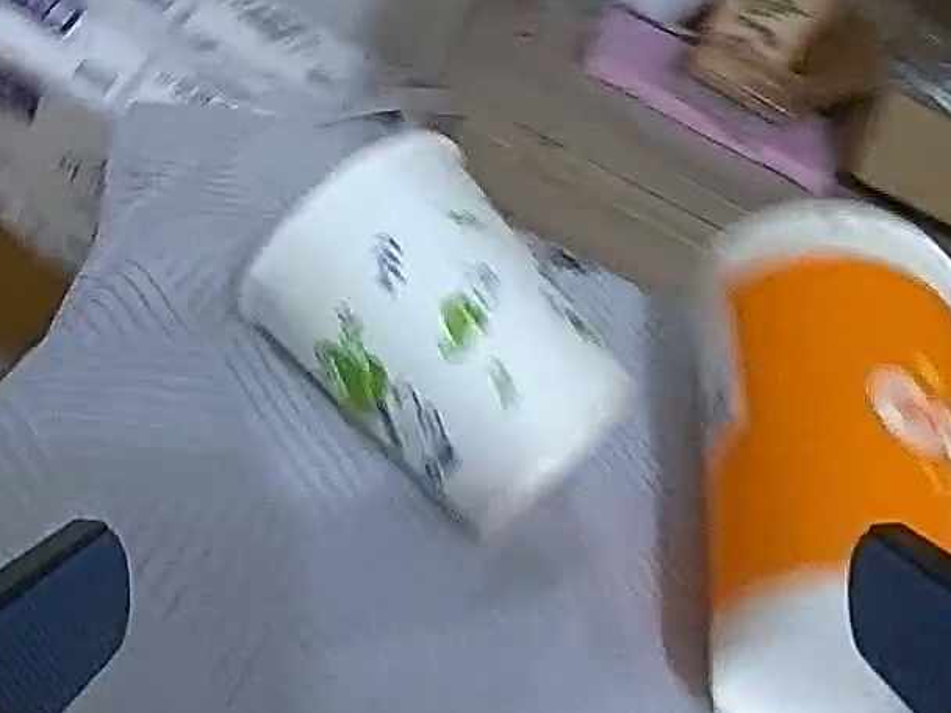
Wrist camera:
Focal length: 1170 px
Query: will need to grip the white paper cup near x=398, y=288, how wide is it
Result: 6.0 cm
Query: What is the length of the white paper cup near x=398, y=288 at its widest or tallest, whichever is longer?
Result: 9.0 cm
Query: How far back from the lens is the orange cup near x=840, y=322?
Result: 30.7 cm
Query: How far is the white paper cup near x=398, y=288 from me, looking through this camera?
Result: 27.3 cm
